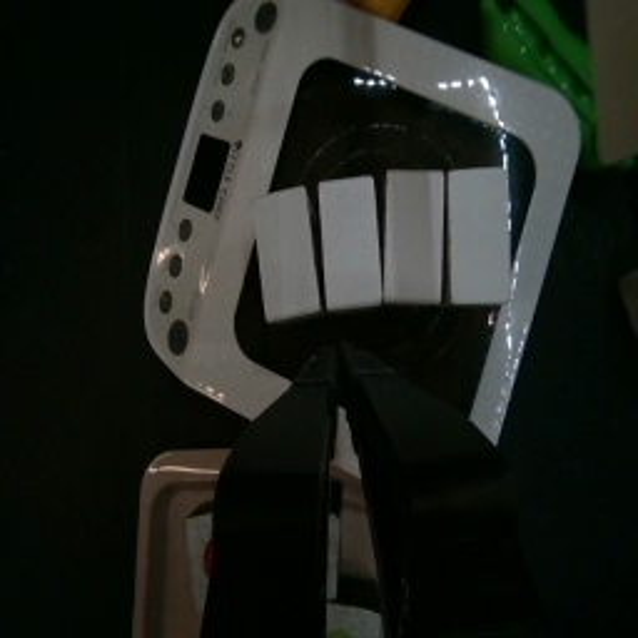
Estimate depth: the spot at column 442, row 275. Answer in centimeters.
Roughly 14.6 centimeters from the viewpoint.

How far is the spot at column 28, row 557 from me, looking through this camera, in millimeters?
The spot at column 28, row 557 sits about 225 millimeters away.

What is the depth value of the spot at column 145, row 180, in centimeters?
Roughly 22.4 centimeters.

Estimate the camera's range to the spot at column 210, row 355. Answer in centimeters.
Close to 19.0 centimeters.

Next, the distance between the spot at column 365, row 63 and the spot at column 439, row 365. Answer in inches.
About 4.4 inches, straight-line.

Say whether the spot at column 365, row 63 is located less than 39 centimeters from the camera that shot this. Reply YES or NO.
YES.

